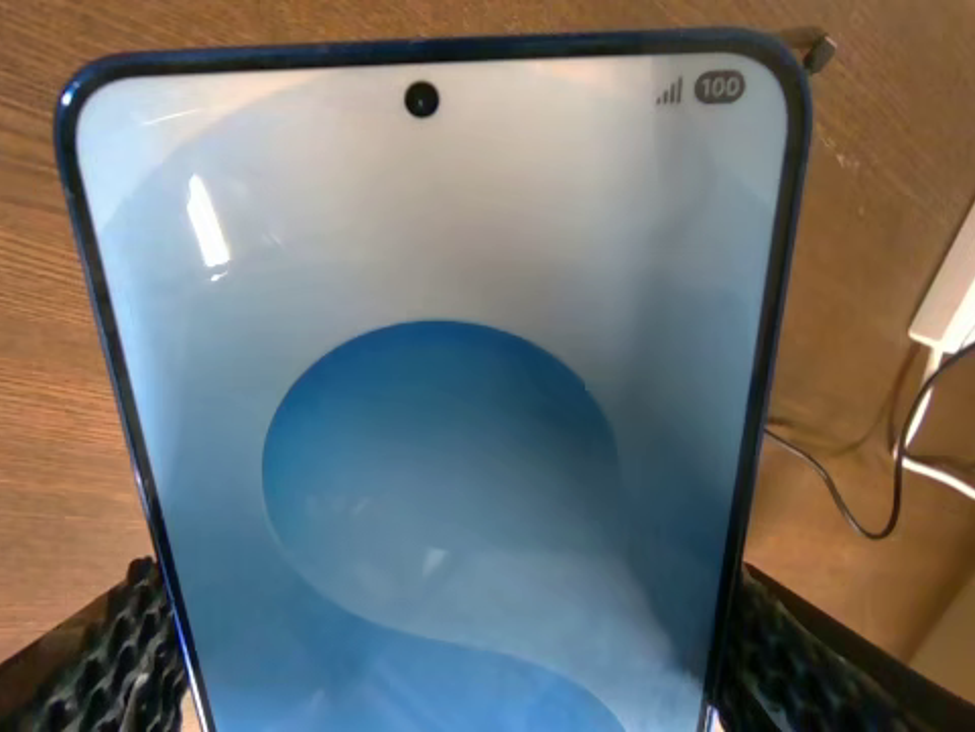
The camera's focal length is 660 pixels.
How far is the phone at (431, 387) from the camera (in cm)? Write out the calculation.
True size ≈ 7.4 cm
Opposite edges: (118, 397), (768, 377)
Apparent size = √((768 − 118)² + (397 − 377)²) = 650 px
Distance from the camera = focal length × true size / apparent size = 660 × 7.4 / 650 = 7.5 cm
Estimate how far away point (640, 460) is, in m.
0.078
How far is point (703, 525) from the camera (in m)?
0.081
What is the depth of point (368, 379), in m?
0.075
